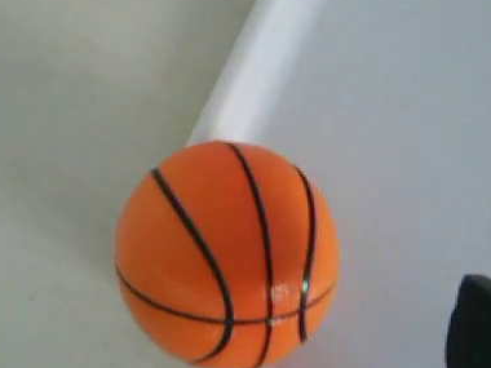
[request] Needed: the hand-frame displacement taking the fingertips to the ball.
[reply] Head 0.4 centimetres right, 0.0 centimetres up and 2.4 centimetres forward.
